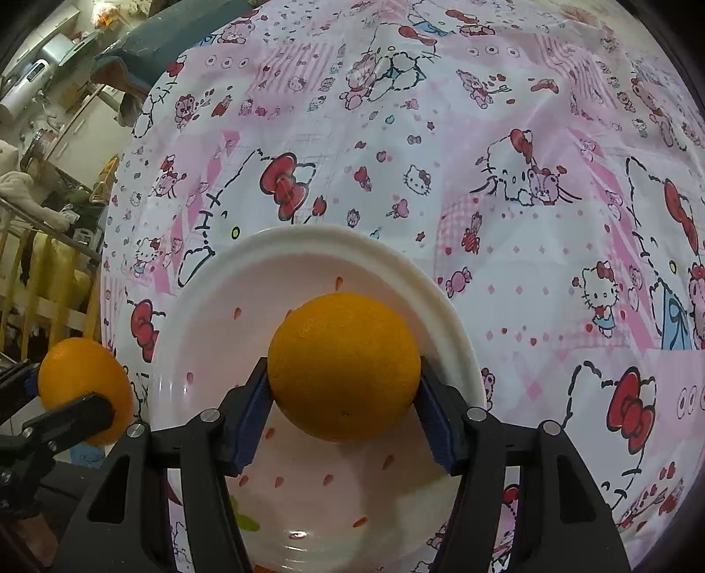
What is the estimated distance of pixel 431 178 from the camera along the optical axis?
144mm

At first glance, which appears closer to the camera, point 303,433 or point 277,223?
point 303,433

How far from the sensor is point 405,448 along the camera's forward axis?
113 millimetres

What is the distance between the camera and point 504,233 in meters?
0.124

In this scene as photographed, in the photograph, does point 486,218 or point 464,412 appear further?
point 486,218

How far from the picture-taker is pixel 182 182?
0.211 m

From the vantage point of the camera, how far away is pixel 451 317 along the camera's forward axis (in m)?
0.108

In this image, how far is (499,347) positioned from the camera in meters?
0.112

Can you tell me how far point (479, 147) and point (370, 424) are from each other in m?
0.165

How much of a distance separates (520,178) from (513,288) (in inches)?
2.73

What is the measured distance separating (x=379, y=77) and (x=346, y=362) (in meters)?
0.224

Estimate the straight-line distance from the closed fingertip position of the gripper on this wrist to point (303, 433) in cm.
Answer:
4.7

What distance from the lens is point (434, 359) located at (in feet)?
0.365

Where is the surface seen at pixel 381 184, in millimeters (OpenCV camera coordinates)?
(24, -64, 151)

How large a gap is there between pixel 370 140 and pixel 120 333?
0.810ft

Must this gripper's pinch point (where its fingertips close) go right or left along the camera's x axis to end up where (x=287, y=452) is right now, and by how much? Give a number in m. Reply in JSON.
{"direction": "left", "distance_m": 0.032}

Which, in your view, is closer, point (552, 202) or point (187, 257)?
point (552, 202)

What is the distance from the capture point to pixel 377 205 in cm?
15.1

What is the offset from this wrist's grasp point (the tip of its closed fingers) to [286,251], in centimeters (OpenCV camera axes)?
(-3.2, -6.1, 2.2)

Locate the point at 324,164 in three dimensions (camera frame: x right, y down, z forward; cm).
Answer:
(-1.2, -8.9, 17.3)

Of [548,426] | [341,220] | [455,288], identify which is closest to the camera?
[548,426]

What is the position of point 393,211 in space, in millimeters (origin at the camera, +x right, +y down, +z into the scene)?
(29, -46, 147)

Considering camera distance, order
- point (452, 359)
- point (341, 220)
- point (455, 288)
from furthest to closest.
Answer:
point (341, 220) > point (455, 288) > point (452, 359)

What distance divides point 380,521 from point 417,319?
0.102 meters

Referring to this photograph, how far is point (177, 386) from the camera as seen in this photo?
0.508 feet

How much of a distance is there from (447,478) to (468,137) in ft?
0.631

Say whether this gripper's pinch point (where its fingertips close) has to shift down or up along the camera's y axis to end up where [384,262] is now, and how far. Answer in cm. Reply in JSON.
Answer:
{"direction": "up", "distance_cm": 5.1}
